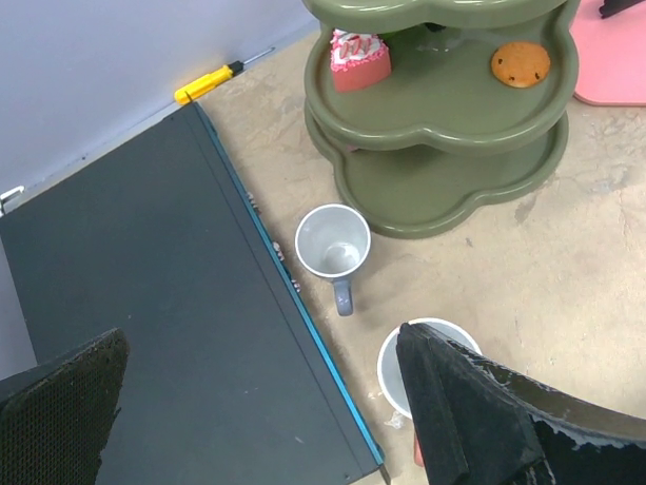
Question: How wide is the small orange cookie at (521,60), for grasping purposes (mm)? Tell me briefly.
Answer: Around 43mm, I'd say.

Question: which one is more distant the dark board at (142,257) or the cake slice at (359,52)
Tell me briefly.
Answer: Looks like the dark board.

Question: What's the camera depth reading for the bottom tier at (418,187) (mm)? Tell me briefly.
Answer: Close to 490mm.

